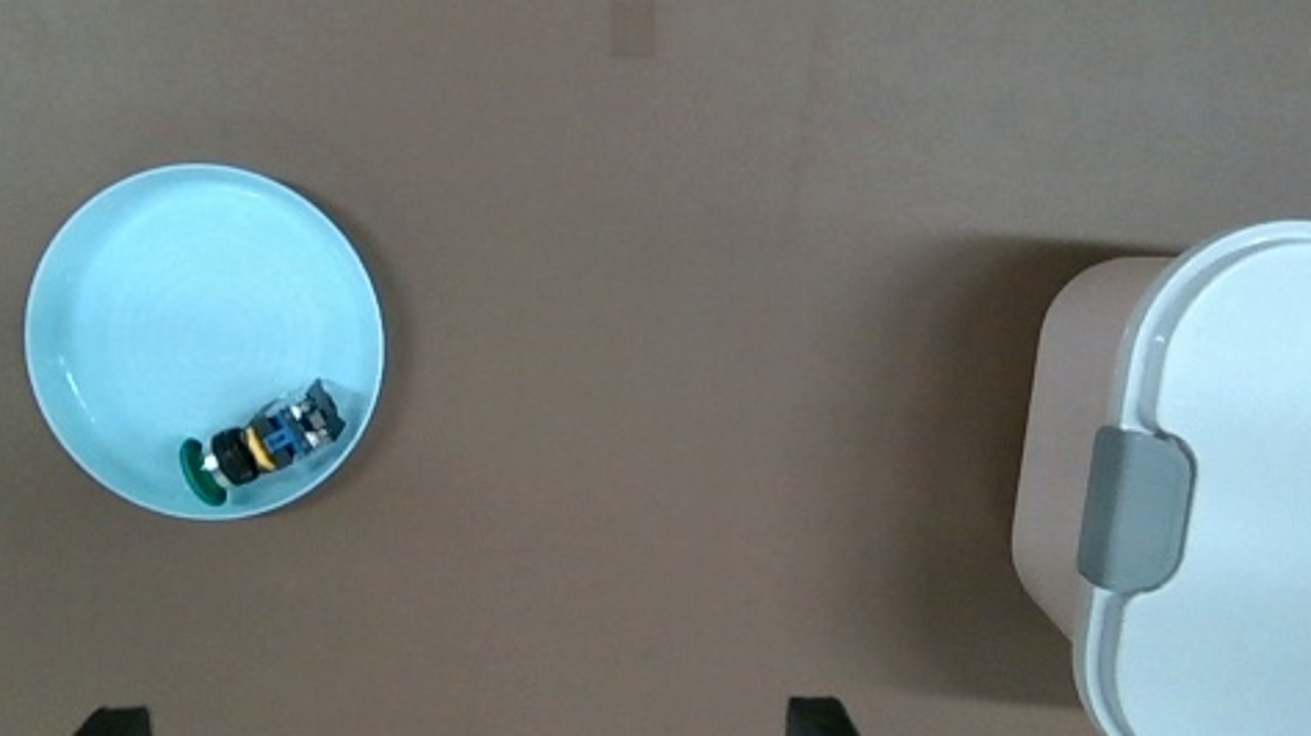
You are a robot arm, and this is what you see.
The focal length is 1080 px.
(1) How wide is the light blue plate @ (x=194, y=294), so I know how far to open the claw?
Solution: 18.6 cm.
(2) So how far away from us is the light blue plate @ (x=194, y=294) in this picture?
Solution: 56.4 cm.
